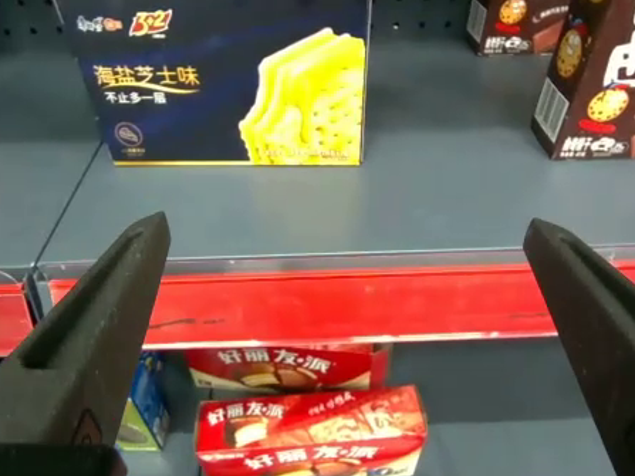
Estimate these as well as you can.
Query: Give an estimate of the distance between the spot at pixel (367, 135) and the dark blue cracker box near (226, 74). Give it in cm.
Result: They're about 10.6 cm apart.
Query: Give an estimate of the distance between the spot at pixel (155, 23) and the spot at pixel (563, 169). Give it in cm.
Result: They're about 24.9 cm apart.
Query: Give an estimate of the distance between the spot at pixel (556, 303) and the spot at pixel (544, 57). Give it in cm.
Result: They're about 36.9 cm apart.
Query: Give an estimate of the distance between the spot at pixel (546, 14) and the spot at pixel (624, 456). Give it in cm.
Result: They're about 40.3 cm apart.
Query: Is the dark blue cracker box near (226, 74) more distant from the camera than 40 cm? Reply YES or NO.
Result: NO
